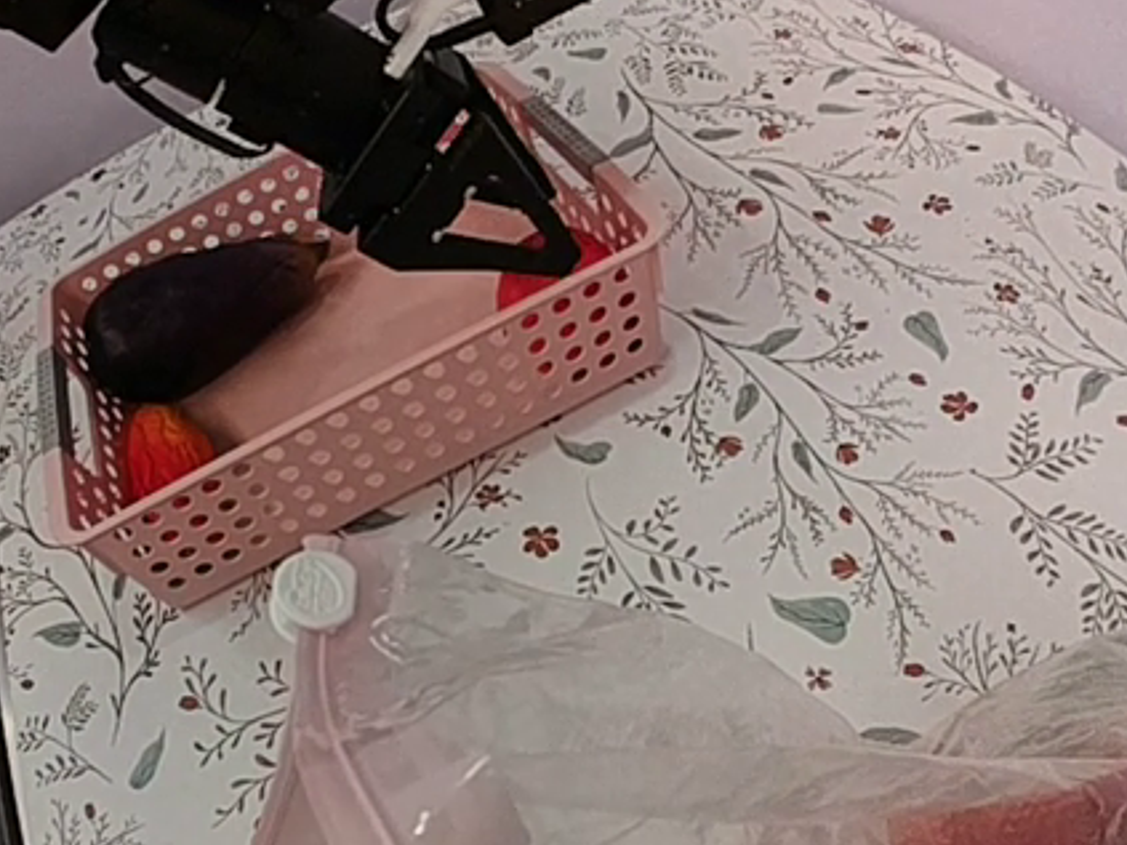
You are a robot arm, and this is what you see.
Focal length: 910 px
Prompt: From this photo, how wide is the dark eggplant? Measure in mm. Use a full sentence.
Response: The width of the dark eggplant is 67 millimeters.

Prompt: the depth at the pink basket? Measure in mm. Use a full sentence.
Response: The pink basket has a depth from the camera of 358 millimeters.

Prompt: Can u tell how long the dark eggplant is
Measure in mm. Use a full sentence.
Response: In real life, the dark eggplant is about 136 millimeters long.

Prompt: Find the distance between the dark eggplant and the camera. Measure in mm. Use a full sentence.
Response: The range from the camera to the dark eggplant is 467 millimeters.

